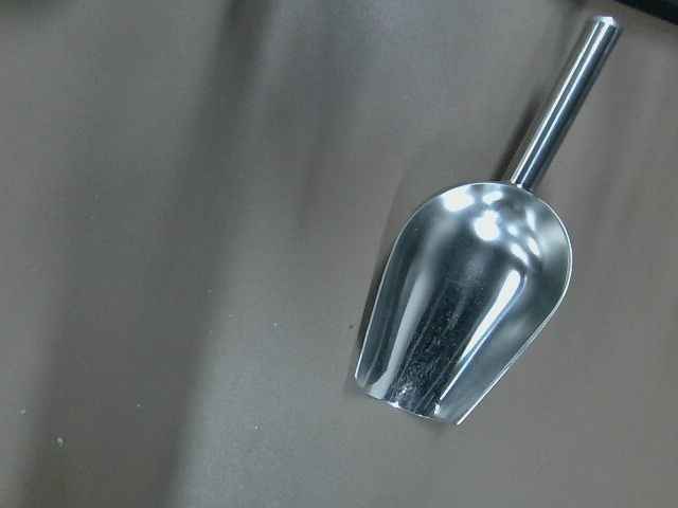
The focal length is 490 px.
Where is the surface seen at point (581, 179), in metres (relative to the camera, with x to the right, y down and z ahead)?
(0.151, -0.046, 0.306)

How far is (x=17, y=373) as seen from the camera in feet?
0.92

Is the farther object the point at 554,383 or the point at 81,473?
the point at 554,383

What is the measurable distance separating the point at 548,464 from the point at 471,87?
245 mm

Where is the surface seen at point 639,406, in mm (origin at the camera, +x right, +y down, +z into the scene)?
(196, 101, 320)

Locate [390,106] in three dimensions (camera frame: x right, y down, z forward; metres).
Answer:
(0.030, -0.087, 0.292)

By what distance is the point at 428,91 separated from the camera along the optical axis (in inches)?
11.55

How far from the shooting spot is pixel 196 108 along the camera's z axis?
0.28 m

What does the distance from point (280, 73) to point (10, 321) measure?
0.21 m

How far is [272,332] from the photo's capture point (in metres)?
0.29

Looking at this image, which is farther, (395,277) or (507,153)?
(507,153)

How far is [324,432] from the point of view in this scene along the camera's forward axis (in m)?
0.30

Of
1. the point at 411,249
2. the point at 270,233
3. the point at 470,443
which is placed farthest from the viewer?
the point at 470,443

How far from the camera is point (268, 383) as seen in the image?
0.971ft

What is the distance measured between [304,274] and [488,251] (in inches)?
4.21

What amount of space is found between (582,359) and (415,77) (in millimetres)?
206

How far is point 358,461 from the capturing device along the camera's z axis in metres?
0.30

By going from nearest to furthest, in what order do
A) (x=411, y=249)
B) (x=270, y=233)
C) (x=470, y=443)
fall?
(x=411, y=249) → (x=270, y=233) → (x=470, y=443)

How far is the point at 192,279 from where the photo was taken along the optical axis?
0.29m

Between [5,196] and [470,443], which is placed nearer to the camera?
[5,196]

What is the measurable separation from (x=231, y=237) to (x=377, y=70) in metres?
0.13

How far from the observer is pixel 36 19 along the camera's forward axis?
27.0cm

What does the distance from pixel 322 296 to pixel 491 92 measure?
0.527ft
